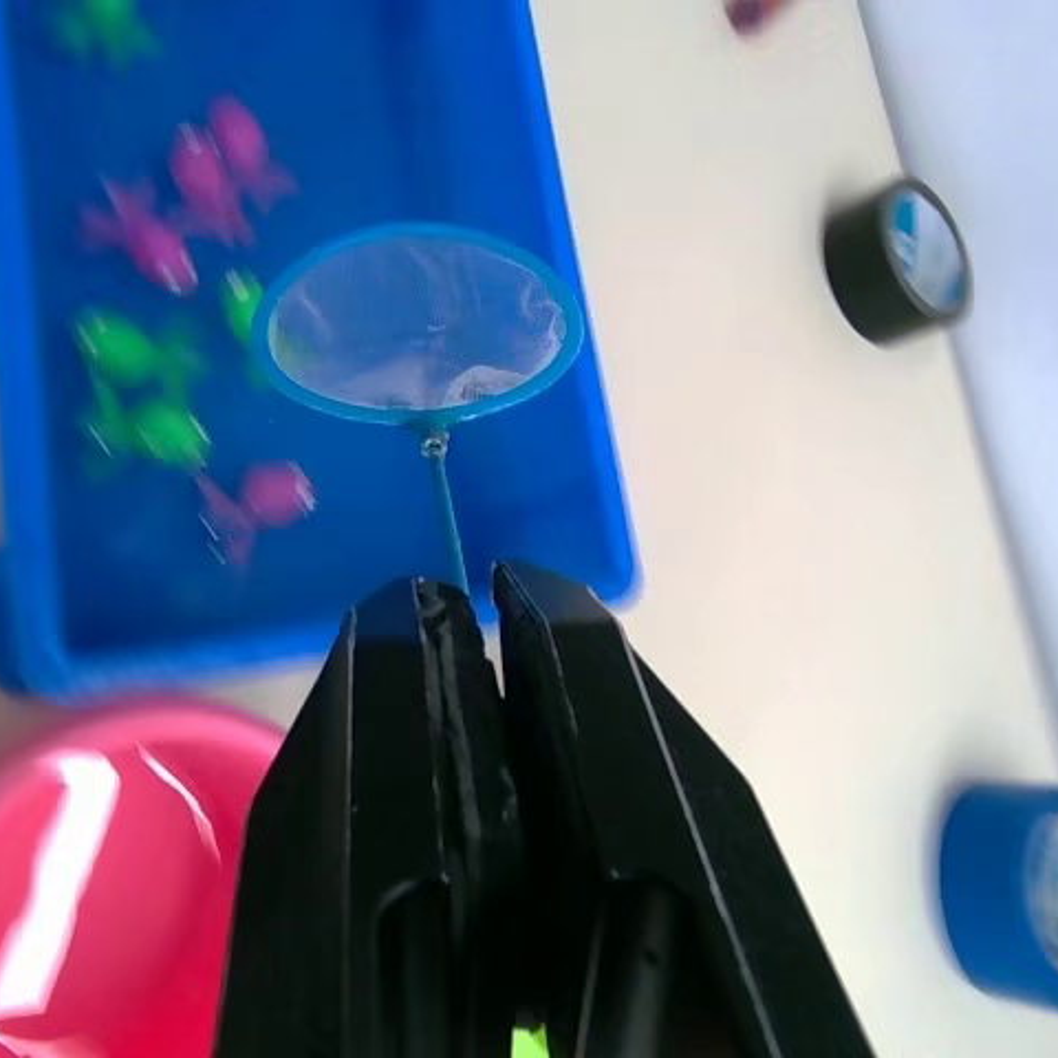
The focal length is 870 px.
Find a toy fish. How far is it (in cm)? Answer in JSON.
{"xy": [212, 210], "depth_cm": 27.9}
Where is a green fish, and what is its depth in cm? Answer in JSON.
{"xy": [109, 38], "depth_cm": 27.3}
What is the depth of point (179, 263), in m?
0.269
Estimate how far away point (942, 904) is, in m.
0.436
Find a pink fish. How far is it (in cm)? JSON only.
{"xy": [241, 137], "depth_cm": 28.7}
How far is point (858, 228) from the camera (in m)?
0.479
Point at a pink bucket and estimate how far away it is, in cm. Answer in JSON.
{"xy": [49, 926], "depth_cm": 22.4}
